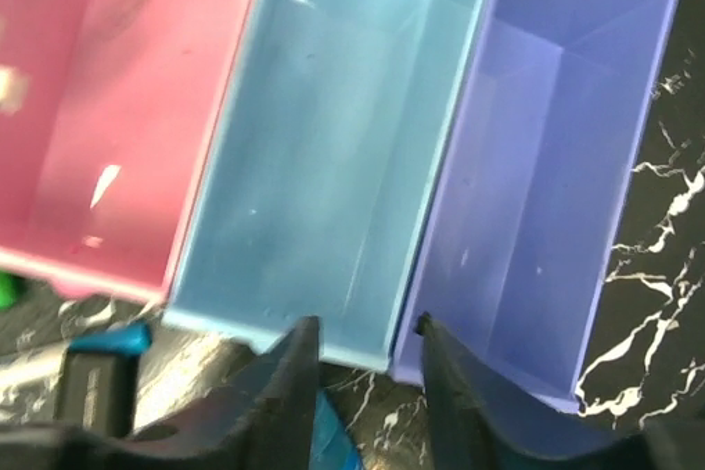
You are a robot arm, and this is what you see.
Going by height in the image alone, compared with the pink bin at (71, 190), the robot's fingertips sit lower.
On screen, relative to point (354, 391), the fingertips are higher.
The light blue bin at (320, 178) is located 0.115 m from the end effector's fingertips.
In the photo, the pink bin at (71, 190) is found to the left of the gripper.
